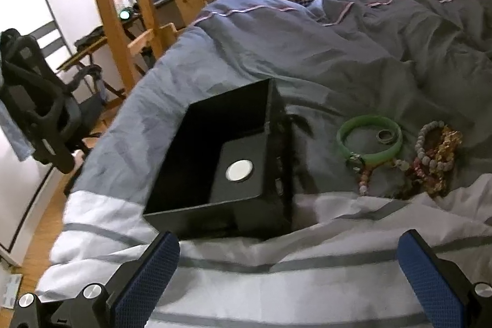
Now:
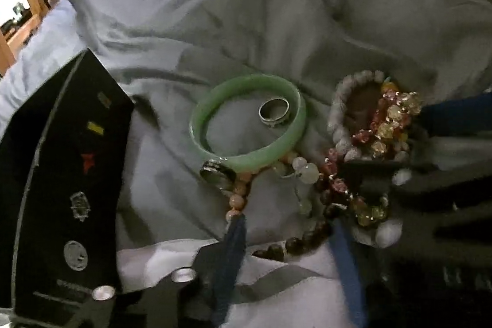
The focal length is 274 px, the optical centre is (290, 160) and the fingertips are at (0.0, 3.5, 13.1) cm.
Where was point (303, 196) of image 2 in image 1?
[400, 177]
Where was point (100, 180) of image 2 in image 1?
[285, 155]
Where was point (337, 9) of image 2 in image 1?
[421, 81]
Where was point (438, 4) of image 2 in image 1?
[479, 83]
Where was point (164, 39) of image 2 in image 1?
[310, 82]
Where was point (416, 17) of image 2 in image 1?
[466, 90]
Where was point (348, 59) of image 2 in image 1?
[426, 112]
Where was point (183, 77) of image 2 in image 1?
[328, 109]
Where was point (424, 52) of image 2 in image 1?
[469, 110]
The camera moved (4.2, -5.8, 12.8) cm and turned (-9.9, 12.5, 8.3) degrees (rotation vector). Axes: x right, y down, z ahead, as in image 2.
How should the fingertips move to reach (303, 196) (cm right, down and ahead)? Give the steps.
Match in image 1: (400, 177)
Lens distortion: small
Corrected for the turn = (400, 177) rotated by (9.9, -12.5, -8.3) degrees = (334, 119)
Disparity in y = 119 - 196 = -77 px
Pixels from centre = 119 - 160 = -41 px
Depth = (focal length * move down - pixels from centre * move ahead) / disparity = (274 * (-5.8) - (-41) * 12.8) / (-77) = (-1589.2 - (-524.8)) / (-77) = -1064.4 / (-77) = 13.8 cm
Right of the camera = (x - centre x) * depth / focal length = (303 - 290) * 13.8 / 274 = 0.7 cm
Down from the camera = (y - centre y) * depth / focal length = (196 - 160) * 13.8 / 274 = 1.8 cm
Offset = (right, down, depth) - fingertips = (0.7, 1.8, 13.8) - (0.0, 3.5, 13.1) = (0.7, -1.7, 0.7) cm
Between the fingers? maybe
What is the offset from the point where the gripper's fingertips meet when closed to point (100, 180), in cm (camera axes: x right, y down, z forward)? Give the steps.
Match in image 1: (285, 155)
Lens distortion: too large to triangulate
Estimated depth: about 13.0 cm
Right of the camera: about -10.9 cm
Down from the camera: about 1.1 cm
Offset = (right, down, depth) - fingertips = (-10.9, 1.1, 13.0) - (0.0, 3.5, 13.1) = (-10.9, -2.4, -0.1) cm
Between the fingers? no
